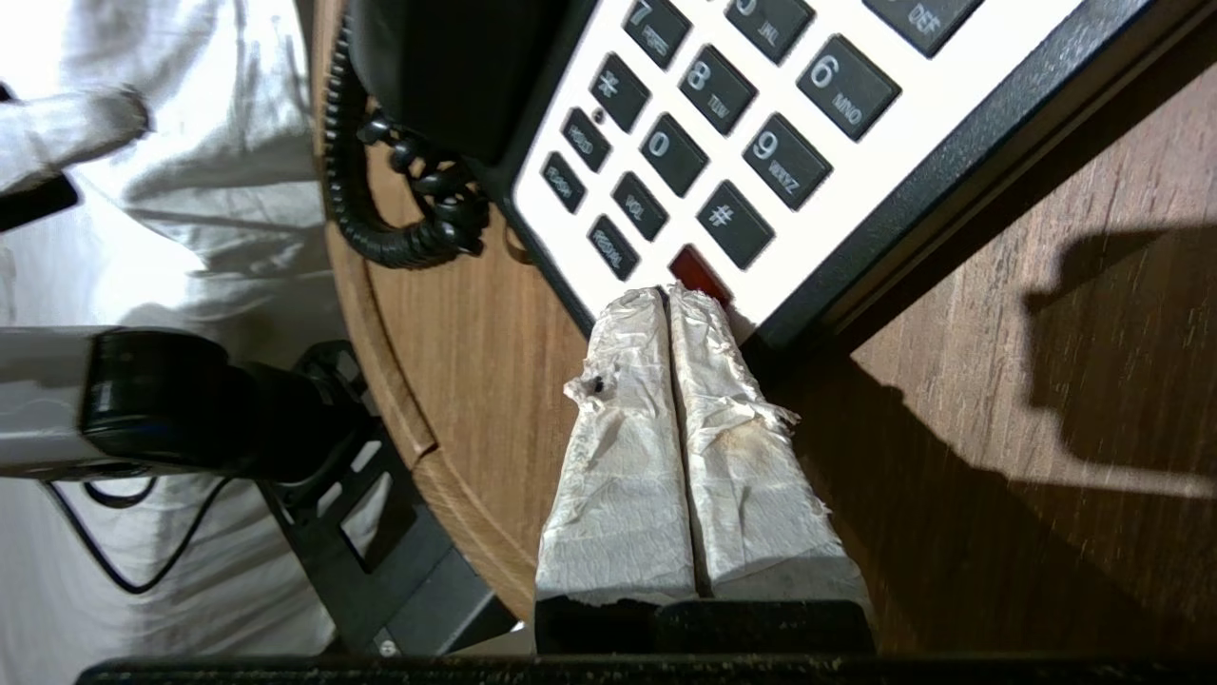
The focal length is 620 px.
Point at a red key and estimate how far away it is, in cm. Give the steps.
Position in the image: (699, 271)
Edge pixels: (676, 254), (728, 306)
Size in pixels = sqrt((728 - 676)**2 + (306 - 254)**2) = 74 px
True size ~ 1.5 cm
Depth = focal length * true size / size in pixels = 620 * 1.5 / 74 = 12.6 cm
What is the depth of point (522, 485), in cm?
21.2
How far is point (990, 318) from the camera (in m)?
0.12
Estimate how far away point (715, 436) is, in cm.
8.7
